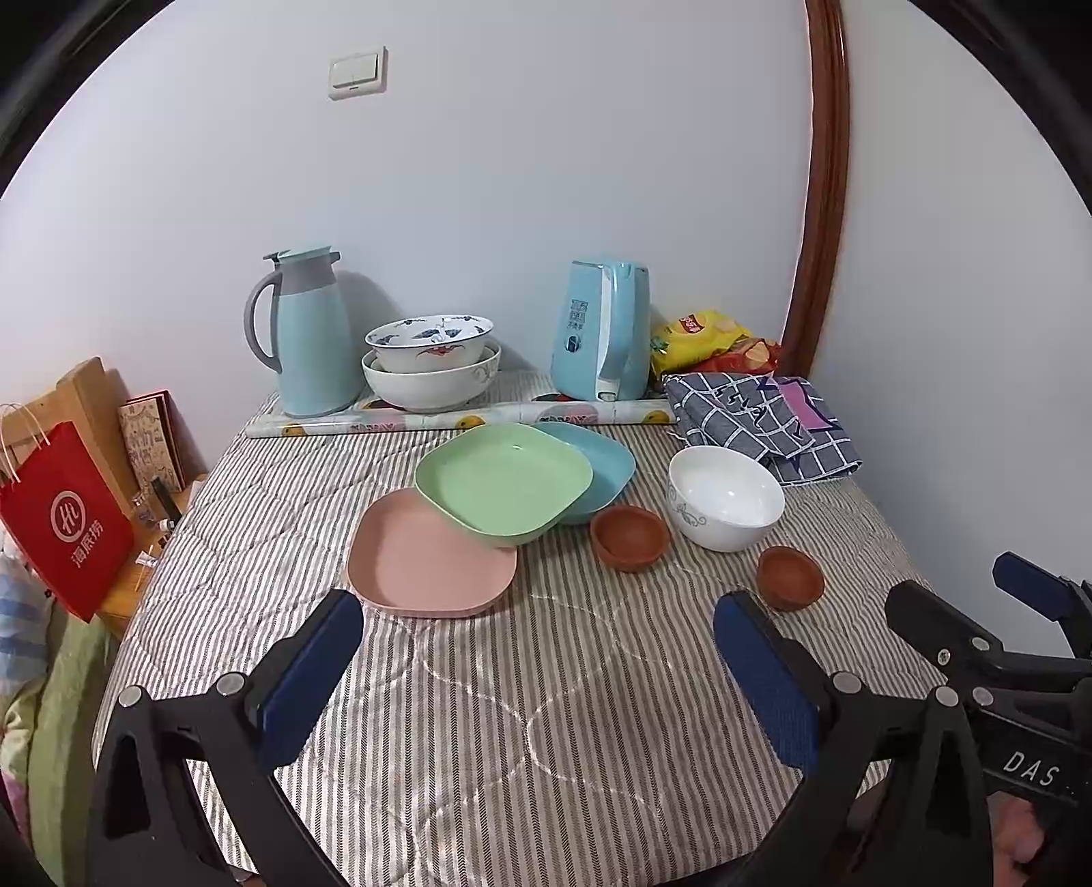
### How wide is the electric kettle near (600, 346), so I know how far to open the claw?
12.9 centimeters

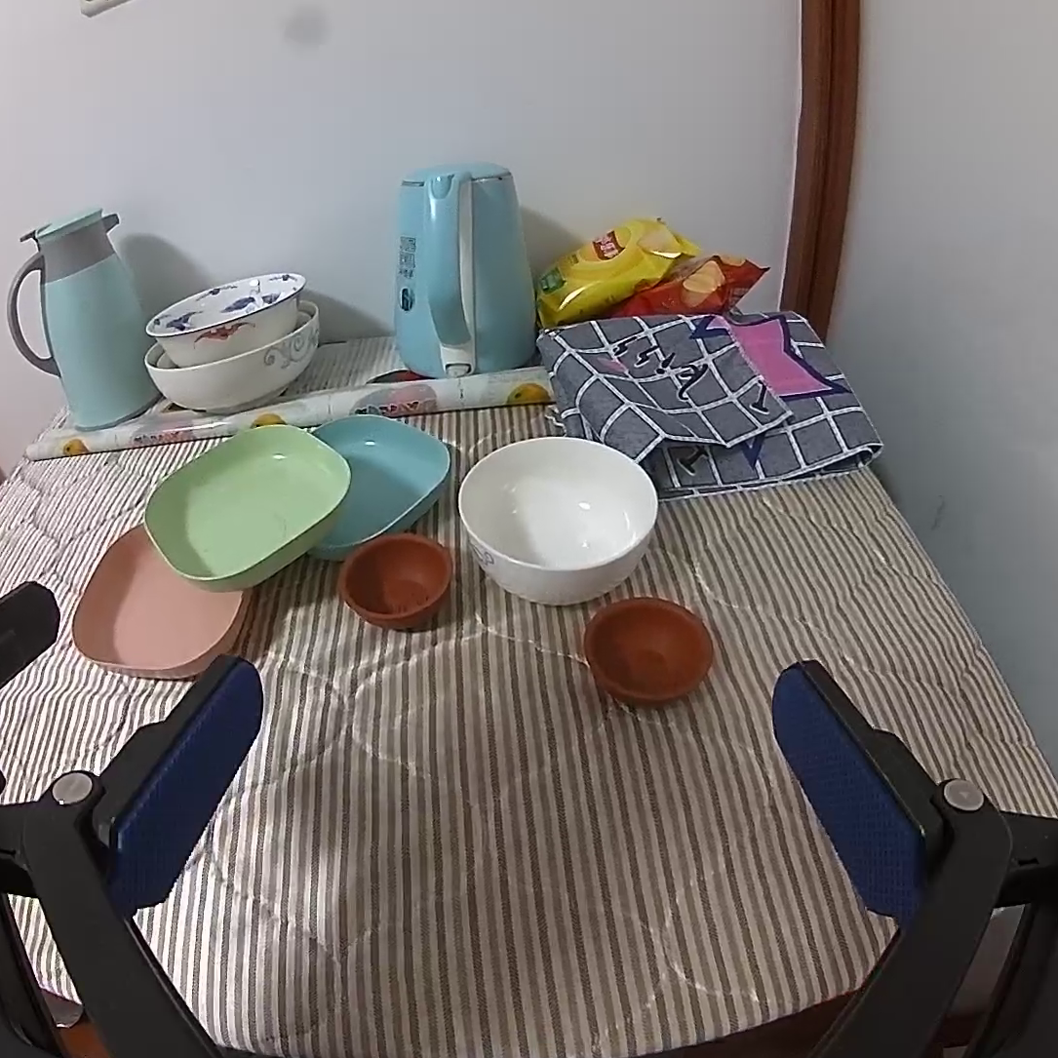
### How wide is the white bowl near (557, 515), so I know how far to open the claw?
11.7 centimeters

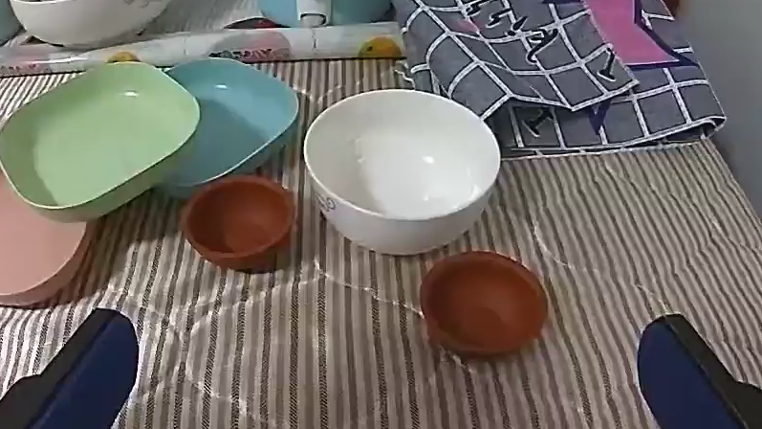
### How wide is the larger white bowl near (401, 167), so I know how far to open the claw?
11.7 centimeters

